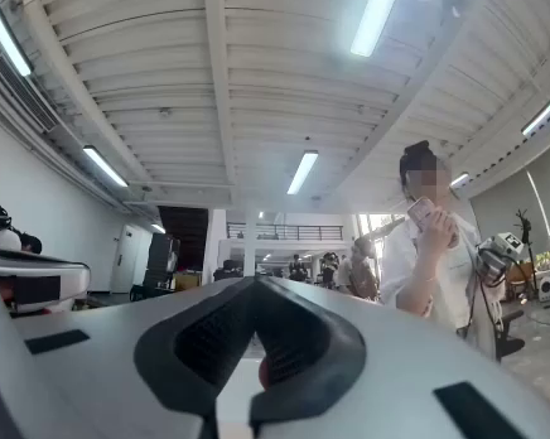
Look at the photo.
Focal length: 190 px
Input: From the camera, how far is pixel (192, 17)? Measure in m. A rough figure will do.
Output: About 0.9 metres
Input: Tell me the distance between the camera and pixel (196, 257). Measure in m. A rough figure will do.
Output: About 4.9 metres
Input: Distance between pixel (187, 101) and pixel (222, 122) please
Measure in m. A rough figure will do.
Output: About 0.5 metres
Input: What is the distance between the camera and pixel (313, 83)? Measure in m. A rough figure will do.
Output: About 1.5 metres
Input: How far away from the viewer does pixel (174, 236) sit? Measure in m. A rough figure will do.
Output: About 4.6 metres
